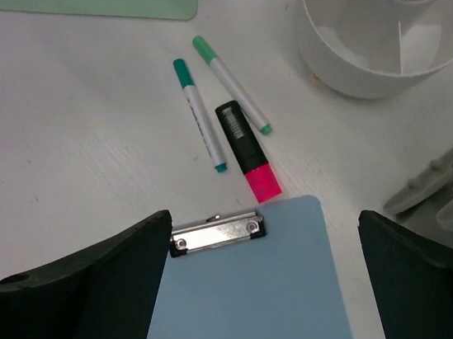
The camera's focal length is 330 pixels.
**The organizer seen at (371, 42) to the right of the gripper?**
yes

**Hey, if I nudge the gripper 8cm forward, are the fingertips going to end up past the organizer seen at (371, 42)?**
no

